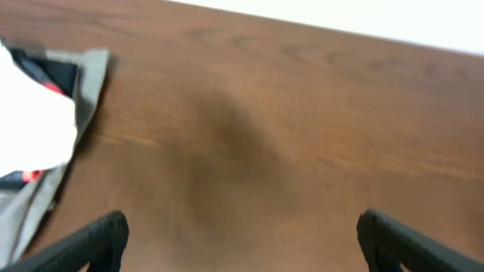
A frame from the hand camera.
1. what sideways move puts the gripper in line with the cloth near 26,205? I need it in cm.
left: 24.4 cm
2. How much more must the gripper move forward for its fingers to be level with the cloth near 26,205? I need it in cm.
14.0 cm
